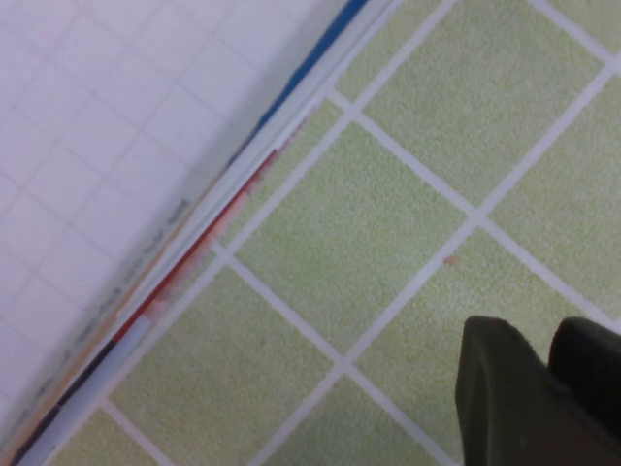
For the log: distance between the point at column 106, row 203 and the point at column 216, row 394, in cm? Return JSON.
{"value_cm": 7.1}
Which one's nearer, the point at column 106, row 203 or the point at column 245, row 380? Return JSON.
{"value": "point at column 106, row 203"}
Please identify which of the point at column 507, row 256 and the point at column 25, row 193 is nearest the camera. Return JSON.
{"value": "point at column 25, row 193"}
